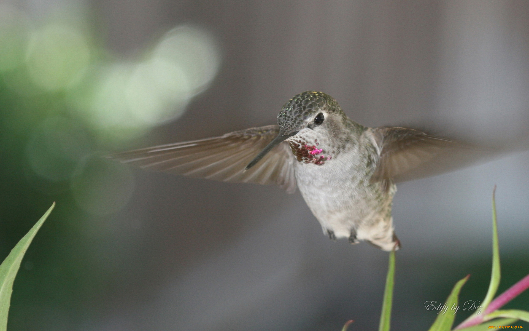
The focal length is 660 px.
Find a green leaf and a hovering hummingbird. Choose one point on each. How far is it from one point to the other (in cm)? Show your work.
Green leaf: at (494, 269), depth ≈ 16.7 cm
Hovering hummingbird: at (315, 162), depth ≈ 18.4 cm
Offset in the image plane ≈ 5.1 cm
Depth offset = 18.4 - 16.7 = 1.7 cm
Distance = √(offset in the image plane² + depth offset²) = √(5.1² + 1.7²) = 5.4 cm
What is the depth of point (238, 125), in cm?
19.6
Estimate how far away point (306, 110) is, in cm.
16.7
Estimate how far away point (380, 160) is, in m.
0.200
